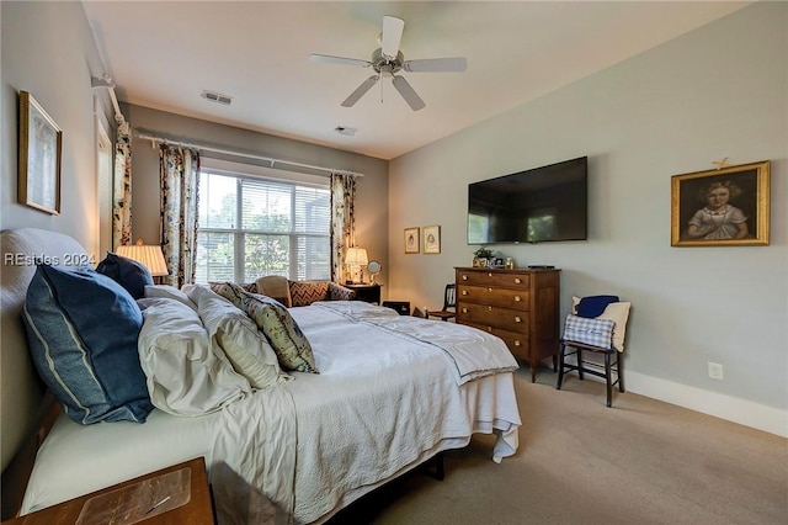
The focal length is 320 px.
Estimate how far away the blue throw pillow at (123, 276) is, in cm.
173.0
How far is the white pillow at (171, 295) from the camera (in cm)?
181.5
